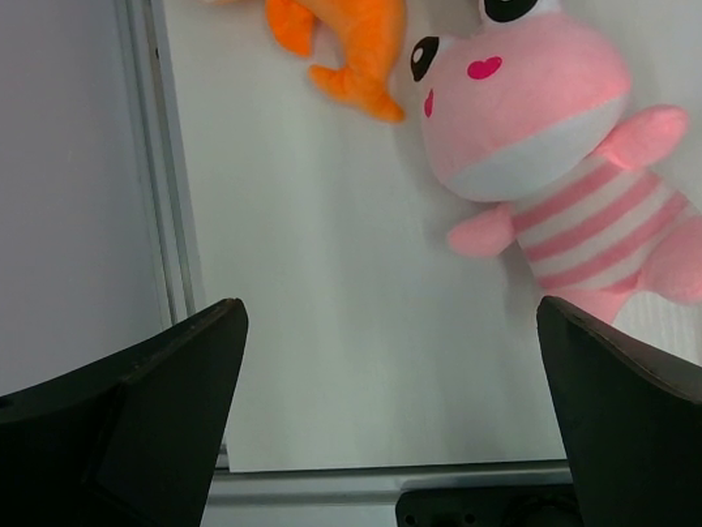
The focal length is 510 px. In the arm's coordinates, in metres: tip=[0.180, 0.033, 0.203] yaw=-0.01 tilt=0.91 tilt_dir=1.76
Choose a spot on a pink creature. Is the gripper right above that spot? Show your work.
Pink creature: pixel (526, 135)
Going straight down, the gripper lands at: (467, 279)
Gap right in the picture: about 0.039 m
Gap up in the picture: about 0.073 m
Picture right, in the arm's axes = (cos(yaw), sin(yaw)) = (cos(-0.01), sin(-0.01)) = (1.000, -0.010)
Picture up, in the arm's axes = (-sin(yaw), cos(yaw)) = (0.010, 1.000)
Move = gap right * picture right + gap up * picture up = 0.039 * (1.000, -0.010) + 0.073 * (0.010, 1.000) = (0.040, 0.073) m
New position = tip + move = (0.180, 0.033) + (0.040, 0.073) = (0.220, 0.106) m
Distance to move = sqrt(0.040^2 + 0.073^2) = 0.083 m
Lined up (within 0.02 m)? 0.083 >= 0.02, so no
